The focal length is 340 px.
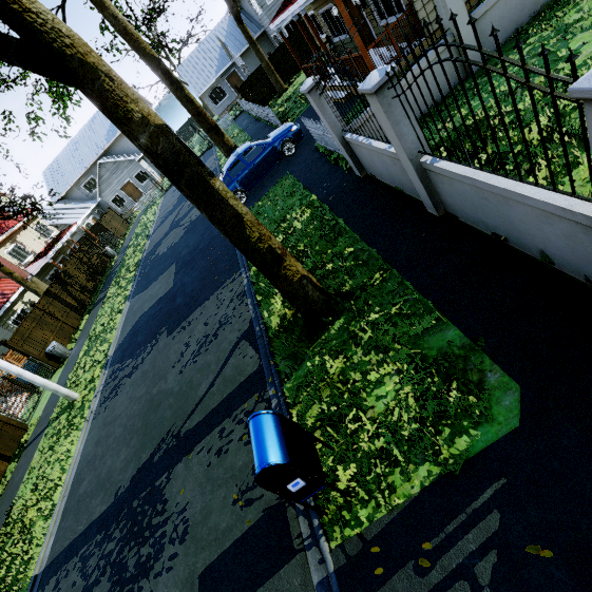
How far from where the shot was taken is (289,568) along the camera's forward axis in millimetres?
3952

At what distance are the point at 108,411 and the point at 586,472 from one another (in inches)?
436

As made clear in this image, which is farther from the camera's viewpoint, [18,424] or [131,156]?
[131,156]

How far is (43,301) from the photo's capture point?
18839 mm

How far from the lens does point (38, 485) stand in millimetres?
9730

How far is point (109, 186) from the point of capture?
126ft

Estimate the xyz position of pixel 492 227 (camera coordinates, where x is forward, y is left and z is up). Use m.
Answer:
(4.78, -2.75, 0.96)

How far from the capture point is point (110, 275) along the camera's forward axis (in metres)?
23.8

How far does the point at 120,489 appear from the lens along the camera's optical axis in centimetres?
712

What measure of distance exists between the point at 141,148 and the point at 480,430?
5.22 metres

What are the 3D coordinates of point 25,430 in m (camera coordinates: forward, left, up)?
(13.50, 10.98, -5.45)

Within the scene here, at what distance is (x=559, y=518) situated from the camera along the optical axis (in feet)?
9.02

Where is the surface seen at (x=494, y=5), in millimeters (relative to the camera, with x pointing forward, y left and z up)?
(7619, -4351, 6363)

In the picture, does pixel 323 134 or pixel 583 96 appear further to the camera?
pixel 323 134

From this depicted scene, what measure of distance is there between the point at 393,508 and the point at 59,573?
7.37 meters

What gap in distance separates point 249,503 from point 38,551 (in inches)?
260

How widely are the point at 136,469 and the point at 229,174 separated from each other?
11912mm

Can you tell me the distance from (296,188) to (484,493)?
32.5 feet

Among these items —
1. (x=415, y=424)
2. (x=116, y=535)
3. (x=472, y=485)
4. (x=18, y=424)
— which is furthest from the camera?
(x=18, y=424)

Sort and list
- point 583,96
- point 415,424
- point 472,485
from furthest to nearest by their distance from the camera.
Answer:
1. point 415,424
2. point 472,485
3. point 583,96

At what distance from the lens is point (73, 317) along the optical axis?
19.8m

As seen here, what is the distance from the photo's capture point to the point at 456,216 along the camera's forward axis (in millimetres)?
5609

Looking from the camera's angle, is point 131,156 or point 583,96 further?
point 131,156
